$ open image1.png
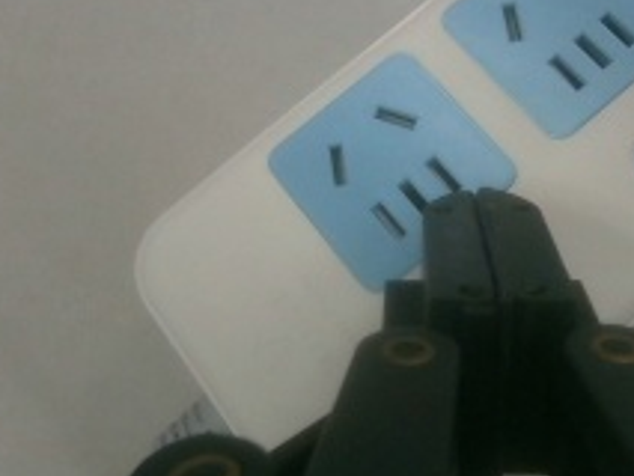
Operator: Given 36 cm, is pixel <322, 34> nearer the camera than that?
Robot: yes
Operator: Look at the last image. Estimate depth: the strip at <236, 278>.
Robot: 11.8 cm
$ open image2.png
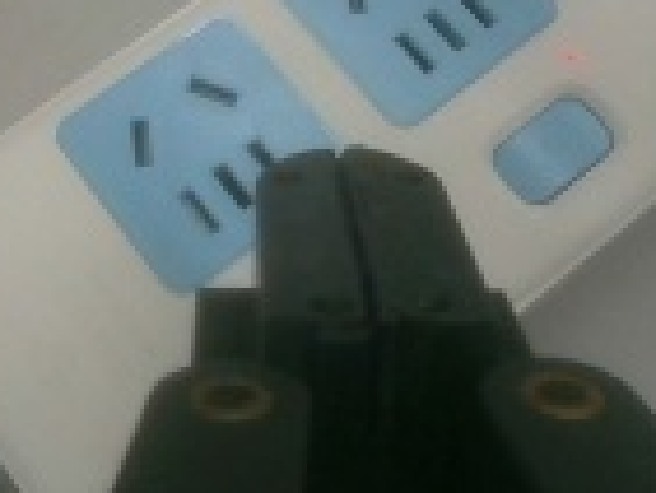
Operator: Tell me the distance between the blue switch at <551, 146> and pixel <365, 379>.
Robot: 8.3 cm
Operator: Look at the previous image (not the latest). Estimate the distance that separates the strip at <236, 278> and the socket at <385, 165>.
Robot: 3.3 cm
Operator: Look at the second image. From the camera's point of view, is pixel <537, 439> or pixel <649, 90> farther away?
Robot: pixel <649, 90>
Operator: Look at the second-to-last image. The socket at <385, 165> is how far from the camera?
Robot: 11.5 cm
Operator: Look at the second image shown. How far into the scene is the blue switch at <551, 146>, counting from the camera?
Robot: 15.5 cm
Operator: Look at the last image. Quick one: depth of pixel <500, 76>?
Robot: 15.7 cm
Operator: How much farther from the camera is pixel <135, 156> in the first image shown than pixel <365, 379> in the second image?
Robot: 8.0 cm
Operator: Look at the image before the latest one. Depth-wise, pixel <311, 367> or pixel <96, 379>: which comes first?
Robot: pixel <311, 367>
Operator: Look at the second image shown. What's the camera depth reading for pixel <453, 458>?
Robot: 8.1 cm
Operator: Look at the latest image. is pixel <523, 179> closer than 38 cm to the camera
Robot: yes
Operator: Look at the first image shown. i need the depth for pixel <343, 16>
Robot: 15.6 cm
